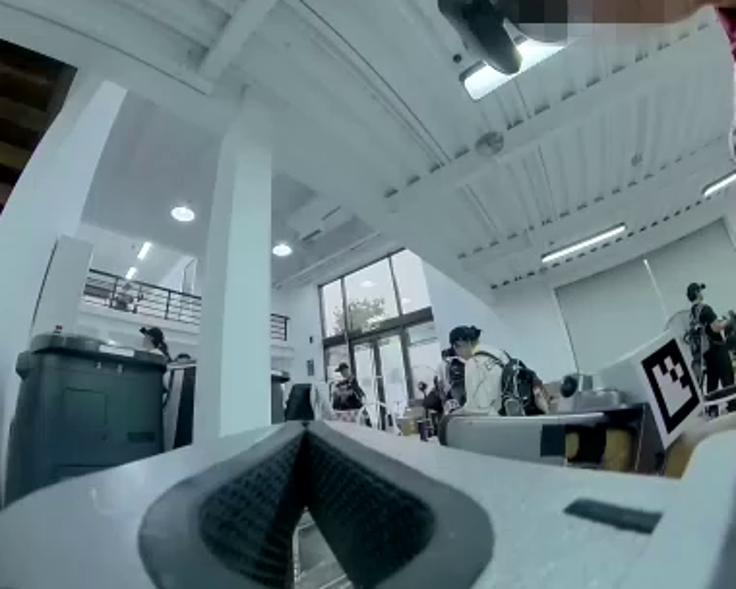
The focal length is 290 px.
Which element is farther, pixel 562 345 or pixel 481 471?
pixel 562 345

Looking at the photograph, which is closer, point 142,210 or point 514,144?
point 514,144

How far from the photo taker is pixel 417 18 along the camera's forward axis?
1319mm

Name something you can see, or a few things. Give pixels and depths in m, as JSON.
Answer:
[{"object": "grey bin", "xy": [82, 409], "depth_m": 0.651}]

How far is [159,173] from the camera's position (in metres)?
2.769

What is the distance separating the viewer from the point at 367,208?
269.7cm

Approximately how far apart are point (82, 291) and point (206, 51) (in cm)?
178.3

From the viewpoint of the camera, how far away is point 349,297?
665.1 cm

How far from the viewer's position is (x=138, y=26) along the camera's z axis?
2.930 ft

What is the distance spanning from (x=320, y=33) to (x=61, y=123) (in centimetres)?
145.6

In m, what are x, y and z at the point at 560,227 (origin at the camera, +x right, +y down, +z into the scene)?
(2.558, -0.832, 3.634)

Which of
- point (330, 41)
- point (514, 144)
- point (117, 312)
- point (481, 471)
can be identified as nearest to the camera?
point (481, 471)

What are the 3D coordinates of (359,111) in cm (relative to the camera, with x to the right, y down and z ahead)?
(-1.5, -129.2, 187.7)

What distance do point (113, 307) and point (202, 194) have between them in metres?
3.370

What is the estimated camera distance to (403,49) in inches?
58.96

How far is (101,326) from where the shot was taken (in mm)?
4072

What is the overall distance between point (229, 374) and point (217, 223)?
72.4cm

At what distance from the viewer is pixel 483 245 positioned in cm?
398.4
